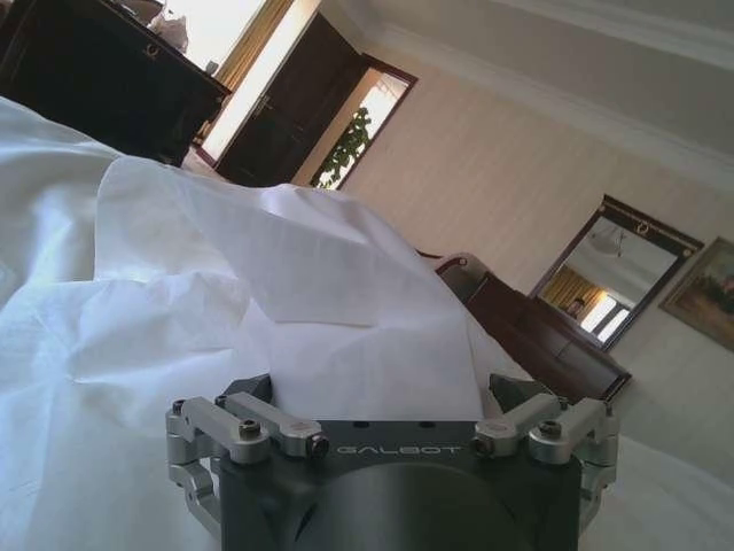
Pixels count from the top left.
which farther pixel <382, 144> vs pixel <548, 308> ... pixel <382, 144>
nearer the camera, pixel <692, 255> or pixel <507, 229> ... pixel <692, 255>
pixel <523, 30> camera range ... 10.9 feet
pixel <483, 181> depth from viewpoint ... 13.0 feet
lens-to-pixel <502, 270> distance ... 12.1 feet
